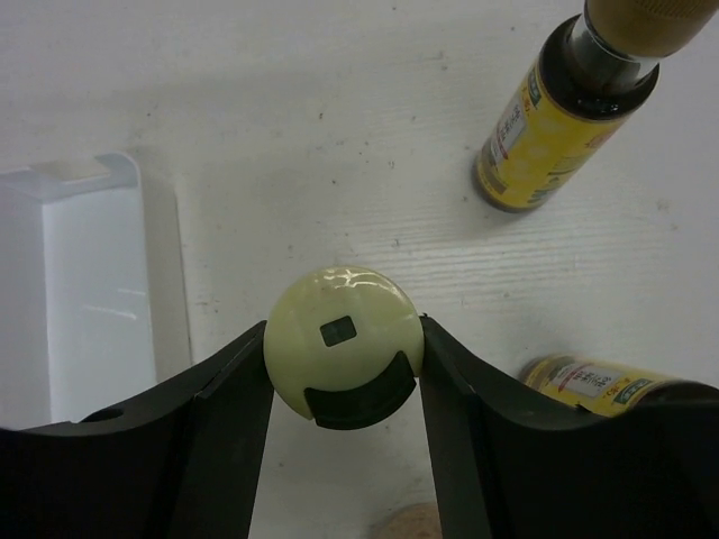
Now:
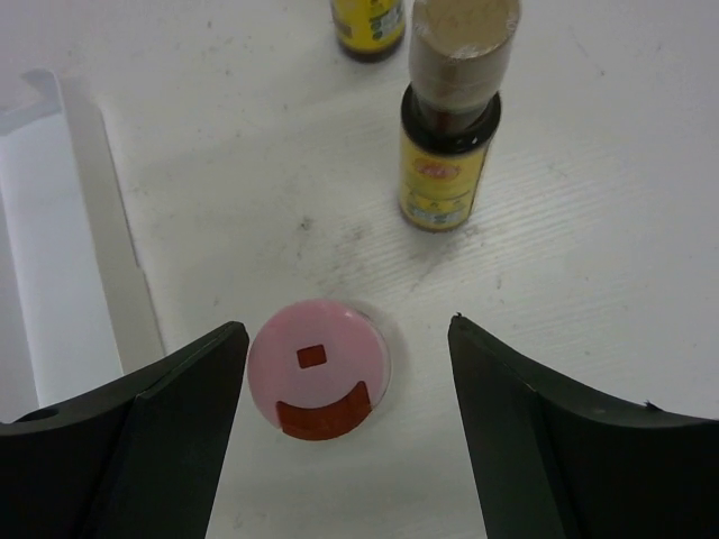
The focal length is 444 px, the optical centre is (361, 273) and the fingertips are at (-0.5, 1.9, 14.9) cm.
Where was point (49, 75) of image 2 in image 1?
[124, 159]
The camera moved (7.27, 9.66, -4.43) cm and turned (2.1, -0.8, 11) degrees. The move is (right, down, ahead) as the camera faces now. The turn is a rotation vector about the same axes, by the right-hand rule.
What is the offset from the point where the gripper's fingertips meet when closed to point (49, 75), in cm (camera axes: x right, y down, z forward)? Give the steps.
In image 1: (124, 159)
Lens distortion: small
Corrected for the turn = (124, 159) rotated by (-2.1, 0.8, -11) degrees = (118, 223)
Disparity in y = 223 - 75 = 148 px
Pixels from centre = 223 - 273 = -50 px
Depth = (focal length × move down - pixels from centre × move ahead) / disparity = (444 × 9.66 - (-50) × (-4.43)) / 148 = (4289.04 - 221.5) / 148 = 4067.54 / 148 = 27.5 cm
Right of the camera ≈ -19.6 cm
Down from the camera ≈ -12.5 cm
From the fingertips = (right, down, depth) - fingertips = (-19.6, -12.5, 27.5) - (-0.5, 1.9, 14.9) = (-19.1, -14.4, 12.6) cm
Between the fingers? no
